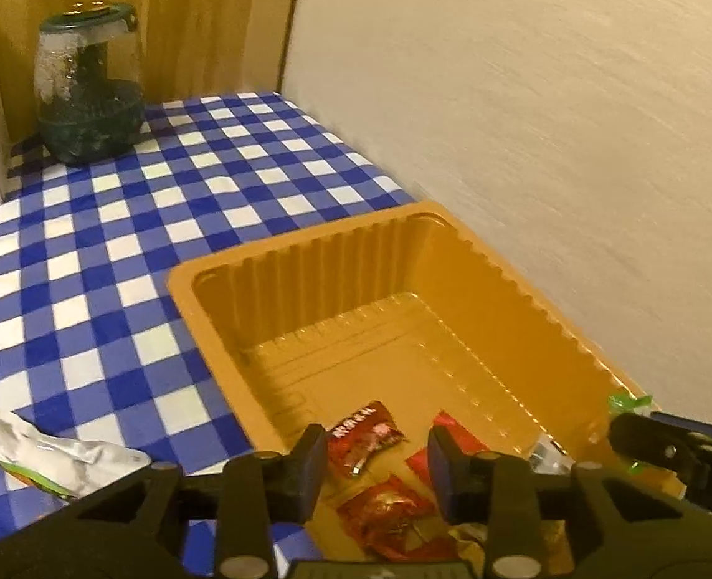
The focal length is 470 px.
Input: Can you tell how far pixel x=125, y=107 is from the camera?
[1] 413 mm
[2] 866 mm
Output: [1]
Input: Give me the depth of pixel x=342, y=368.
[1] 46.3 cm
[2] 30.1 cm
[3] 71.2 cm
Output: [2]
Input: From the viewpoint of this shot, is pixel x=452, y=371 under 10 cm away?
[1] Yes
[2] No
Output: [2]
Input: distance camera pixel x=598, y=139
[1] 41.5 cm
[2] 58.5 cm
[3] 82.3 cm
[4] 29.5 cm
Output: [4]
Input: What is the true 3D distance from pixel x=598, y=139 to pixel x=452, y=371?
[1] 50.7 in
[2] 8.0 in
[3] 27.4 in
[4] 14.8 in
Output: [2]
